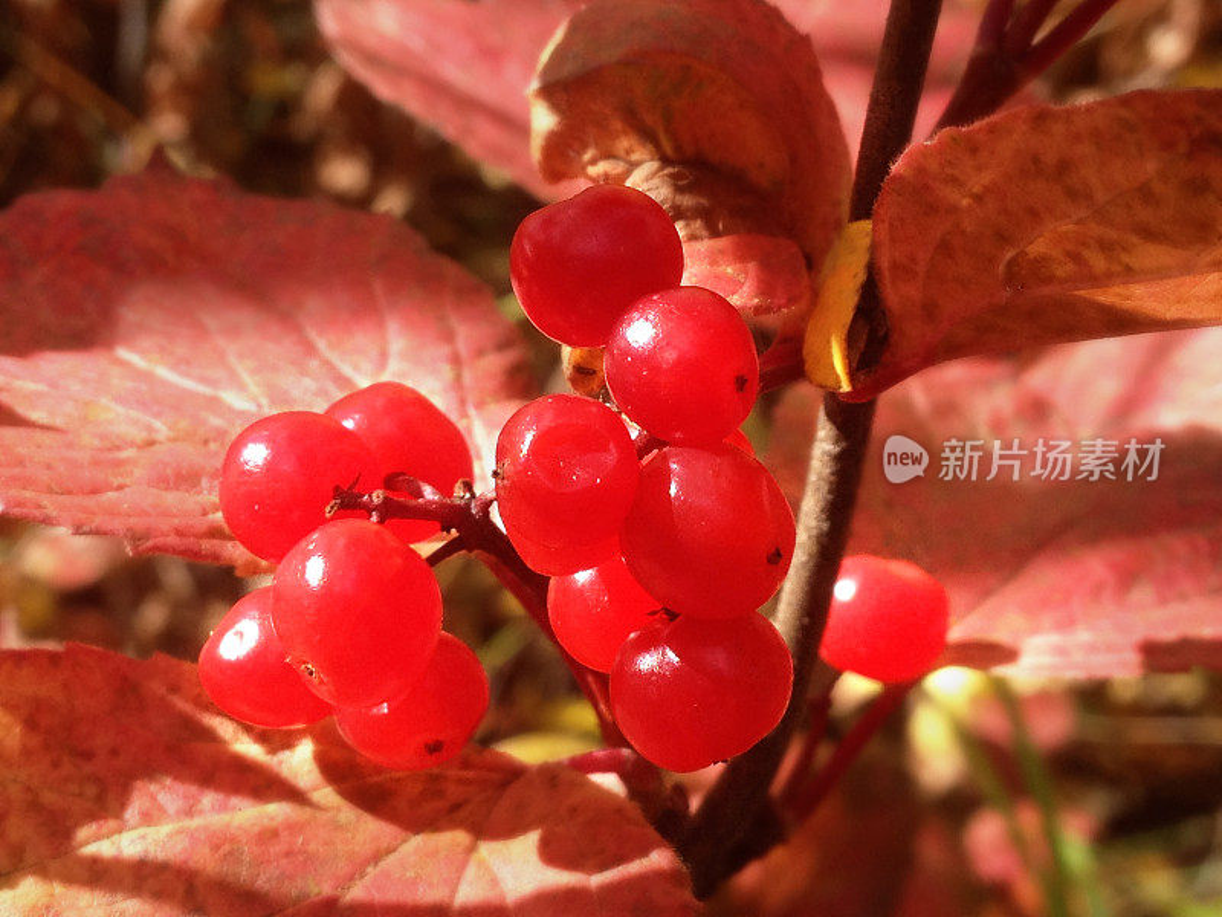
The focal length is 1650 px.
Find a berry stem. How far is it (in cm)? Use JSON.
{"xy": [494, 558], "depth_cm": 10.0}
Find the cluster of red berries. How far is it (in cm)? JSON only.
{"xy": [567, 515], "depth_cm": 8.4}
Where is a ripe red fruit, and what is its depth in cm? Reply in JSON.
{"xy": [356, 612], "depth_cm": 8.7}
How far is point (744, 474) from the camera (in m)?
0.085
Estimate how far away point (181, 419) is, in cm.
11.4
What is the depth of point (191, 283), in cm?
12.7
